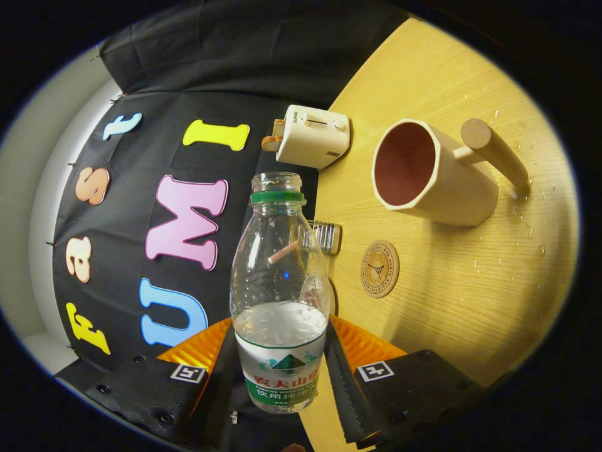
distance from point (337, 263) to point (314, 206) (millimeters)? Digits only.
350
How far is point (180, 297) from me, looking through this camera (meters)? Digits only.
0.594
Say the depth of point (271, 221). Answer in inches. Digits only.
4.2
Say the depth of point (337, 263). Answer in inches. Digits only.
17.5
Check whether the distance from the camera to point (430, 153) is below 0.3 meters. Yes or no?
yes
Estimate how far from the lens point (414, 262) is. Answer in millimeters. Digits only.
251
